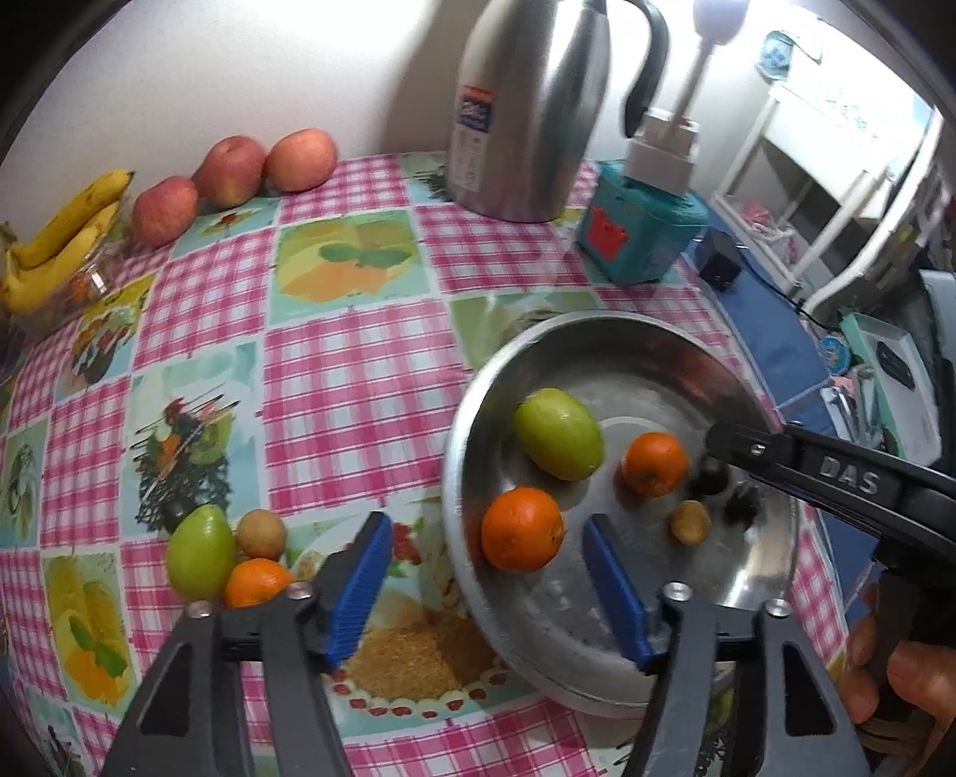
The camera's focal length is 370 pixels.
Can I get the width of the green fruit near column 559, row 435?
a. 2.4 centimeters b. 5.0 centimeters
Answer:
b
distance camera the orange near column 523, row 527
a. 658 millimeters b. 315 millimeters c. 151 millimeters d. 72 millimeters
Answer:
c
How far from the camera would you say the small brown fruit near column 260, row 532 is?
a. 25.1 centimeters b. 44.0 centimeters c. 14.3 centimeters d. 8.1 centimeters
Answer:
c
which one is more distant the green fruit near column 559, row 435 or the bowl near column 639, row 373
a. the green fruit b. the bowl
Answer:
b
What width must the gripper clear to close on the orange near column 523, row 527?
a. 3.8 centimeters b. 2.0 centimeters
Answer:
a
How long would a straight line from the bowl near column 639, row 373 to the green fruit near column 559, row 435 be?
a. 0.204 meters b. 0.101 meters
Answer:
b
